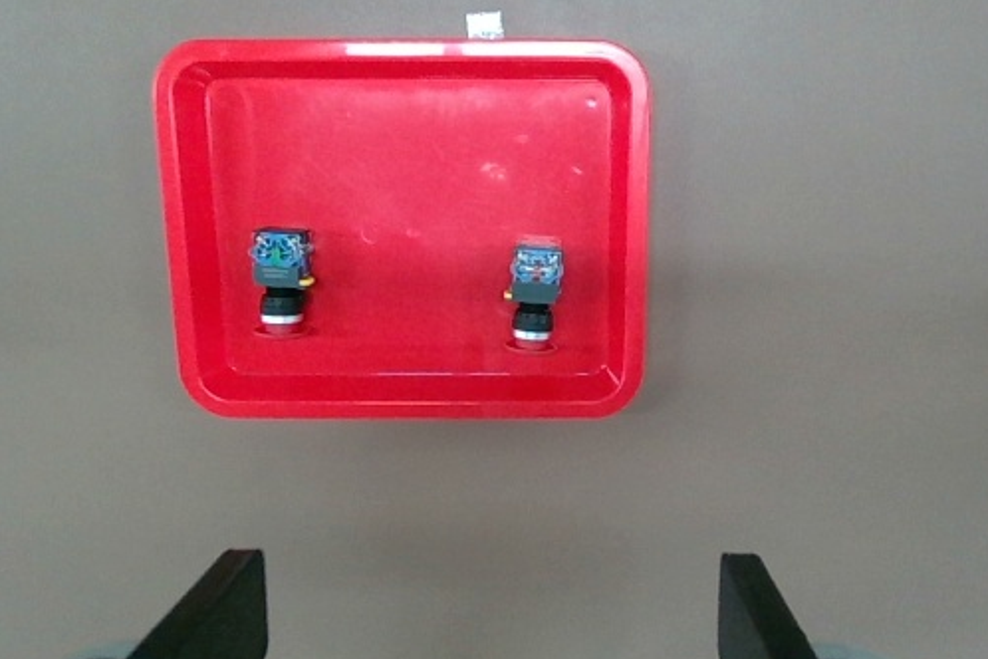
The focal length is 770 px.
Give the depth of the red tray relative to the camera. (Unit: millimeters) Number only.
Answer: 546
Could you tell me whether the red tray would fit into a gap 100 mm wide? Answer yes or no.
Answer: no
